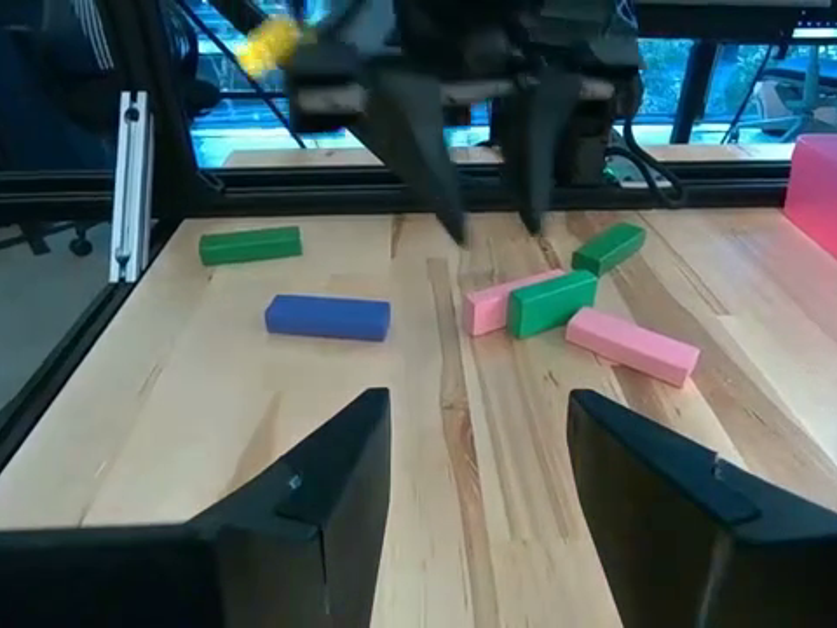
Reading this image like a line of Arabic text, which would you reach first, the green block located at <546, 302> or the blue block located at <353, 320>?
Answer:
the green block
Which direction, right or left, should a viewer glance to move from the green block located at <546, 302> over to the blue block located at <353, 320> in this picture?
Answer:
left
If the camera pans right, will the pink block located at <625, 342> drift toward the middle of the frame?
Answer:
yes
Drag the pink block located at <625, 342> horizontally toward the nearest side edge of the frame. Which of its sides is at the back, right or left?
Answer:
left
